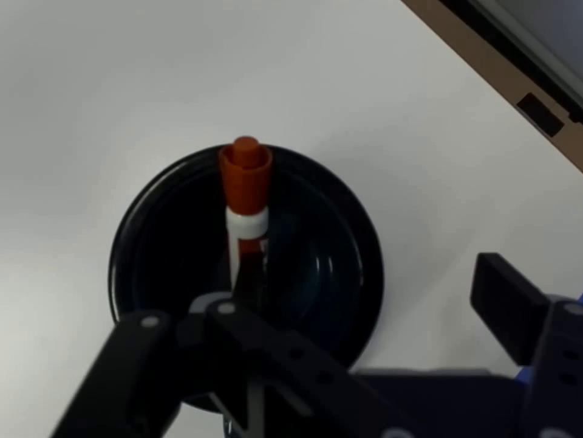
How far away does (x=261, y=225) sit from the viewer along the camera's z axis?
0.173m

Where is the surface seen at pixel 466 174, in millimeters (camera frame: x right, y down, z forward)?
(108, -27, 276)

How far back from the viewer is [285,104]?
27.0 cm

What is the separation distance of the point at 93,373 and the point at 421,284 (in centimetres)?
21.3

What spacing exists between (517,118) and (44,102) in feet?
0.939

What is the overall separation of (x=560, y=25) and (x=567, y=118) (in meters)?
0.231

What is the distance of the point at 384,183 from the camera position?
0.271 metres

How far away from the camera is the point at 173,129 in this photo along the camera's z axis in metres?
0.263

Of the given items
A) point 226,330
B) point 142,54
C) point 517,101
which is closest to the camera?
point 226,330

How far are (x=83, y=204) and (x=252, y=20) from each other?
0.149 m

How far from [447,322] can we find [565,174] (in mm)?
119

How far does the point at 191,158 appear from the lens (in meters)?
0.170

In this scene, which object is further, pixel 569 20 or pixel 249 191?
pixel 569 20

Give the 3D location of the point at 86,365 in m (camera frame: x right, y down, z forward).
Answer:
(-0.115, 0.082, 0.247)

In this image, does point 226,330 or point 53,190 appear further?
point 53,190

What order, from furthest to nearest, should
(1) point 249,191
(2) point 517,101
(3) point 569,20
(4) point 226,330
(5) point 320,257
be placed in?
(2) point 517,101, (3) point 569,20, (5) point 320,257, (1) point 249,191, (4) point 226,330

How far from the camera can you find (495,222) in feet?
0.902

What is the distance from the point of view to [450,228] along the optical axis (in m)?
0.272

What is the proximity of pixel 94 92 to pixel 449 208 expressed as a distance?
223 mm

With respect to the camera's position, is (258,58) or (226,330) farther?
(258,58)

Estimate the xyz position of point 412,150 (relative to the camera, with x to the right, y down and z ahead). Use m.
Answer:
(0.074, -0.042, 0.275)

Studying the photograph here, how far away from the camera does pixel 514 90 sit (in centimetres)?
110.5

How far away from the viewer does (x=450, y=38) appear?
1108mm
